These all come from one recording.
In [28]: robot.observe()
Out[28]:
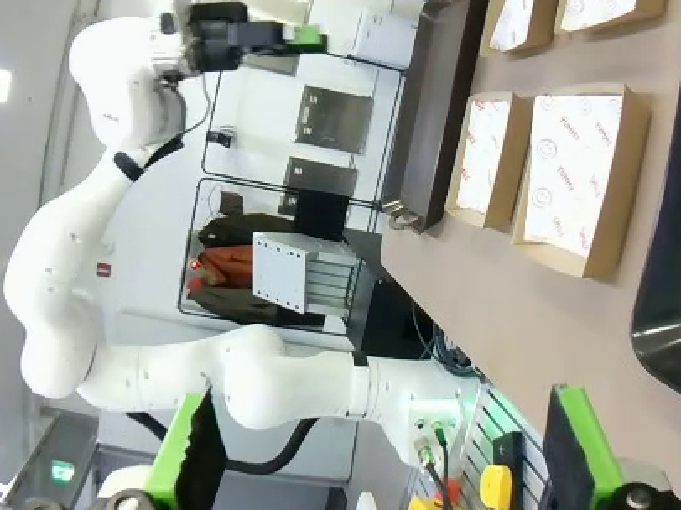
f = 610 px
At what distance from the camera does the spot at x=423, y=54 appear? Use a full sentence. From the viewpoint of this photo, the spot at x=423, y=54 is 1036 millimeters away.
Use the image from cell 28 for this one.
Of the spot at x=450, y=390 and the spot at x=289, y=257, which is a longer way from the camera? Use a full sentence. Of the pair the spot at x=450, y=390 and the spot at x=289, y=257, the one farther out is the spot at x=289, y=257.
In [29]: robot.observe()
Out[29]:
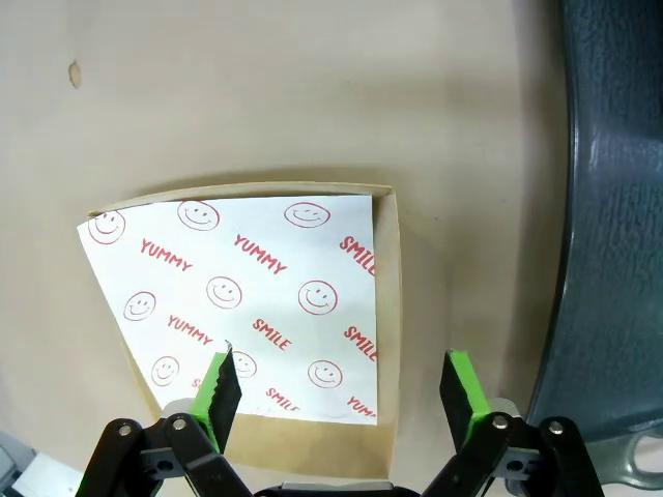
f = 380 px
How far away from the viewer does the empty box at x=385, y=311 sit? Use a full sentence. Along the camera's viewing axis, the empty box at x=385, y=311 is 169 millimeters out.
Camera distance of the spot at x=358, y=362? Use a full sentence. The distance between the lens and the spot at x=358, y=362 is 180 millimeters.
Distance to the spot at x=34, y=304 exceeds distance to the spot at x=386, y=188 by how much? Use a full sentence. The spot at x=34, y=304 sits deeper in the scene than the spot at x=386, y=188, by 68 millimeters.
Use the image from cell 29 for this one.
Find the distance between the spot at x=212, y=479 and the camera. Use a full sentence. Looking through the camera, the spot at x=212, y=479 is about 73 millimeters away.
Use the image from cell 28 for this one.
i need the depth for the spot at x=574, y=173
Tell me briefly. The spot at x=574, y=173 sits 469 millimeters from the camera.
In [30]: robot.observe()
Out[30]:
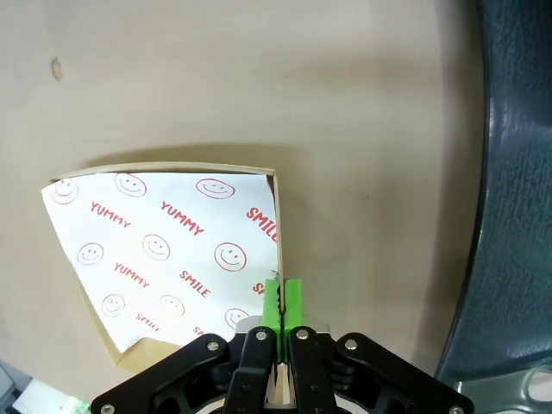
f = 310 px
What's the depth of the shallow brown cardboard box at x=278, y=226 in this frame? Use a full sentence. The shallow brown cardboard box at x=278, y=226 lies at roughly 141 millimeters from the camera.
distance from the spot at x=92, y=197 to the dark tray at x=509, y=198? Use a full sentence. The estimated distance from the dark tray at x=509, y=198 to the spot at x=92, y=197 is 220 millimeters.
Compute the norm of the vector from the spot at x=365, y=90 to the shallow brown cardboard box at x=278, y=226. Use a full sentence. A string stretched from the spot at x=365, y=90 to the shallow brown cardboard box at x=278, y=226 would measure 73 millimeters.
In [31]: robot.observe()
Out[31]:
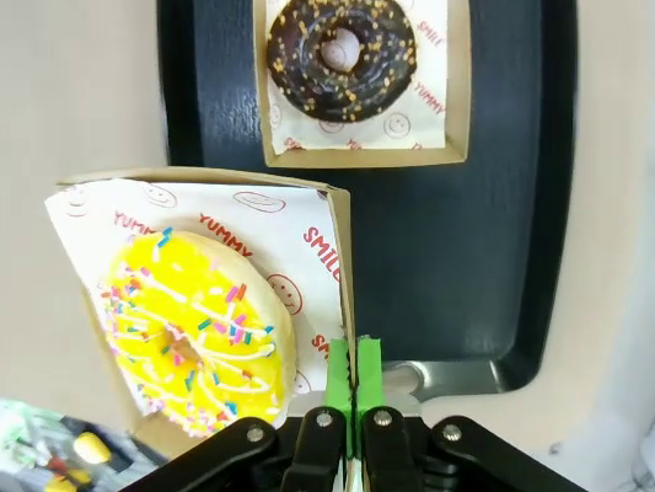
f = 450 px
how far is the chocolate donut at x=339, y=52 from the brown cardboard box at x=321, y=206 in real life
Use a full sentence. distance from the brown cardboard box at x=321, y=206 to the chocolate donut at x=339, y=52 is roughly 156 millimeters
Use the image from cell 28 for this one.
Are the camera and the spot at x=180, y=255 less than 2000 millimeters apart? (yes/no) No
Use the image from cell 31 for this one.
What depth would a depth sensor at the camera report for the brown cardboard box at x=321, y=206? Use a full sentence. The brown cardboard box at x=321, y=206 is at a depth of 140 millimeters.
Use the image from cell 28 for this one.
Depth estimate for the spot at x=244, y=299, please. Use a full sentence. The camera sees the spot at x=244, y=299 at a depth of 4219 millimeters.
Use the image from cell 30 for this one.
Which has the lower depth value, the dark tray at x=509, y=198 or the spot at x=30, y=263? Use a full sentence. Of the two, the dark tray at x=509, y=198 and the spot at x=30, y=263, the one nearest the camera is the dark tray at x=509, y=198.
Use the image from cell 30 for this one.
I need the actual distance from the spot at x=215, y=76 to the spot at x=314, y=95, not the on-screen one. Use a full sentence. The actual distance between the spot at x=215, y=76 and the spot at x=314, y=95 is close to 48 millimeters.
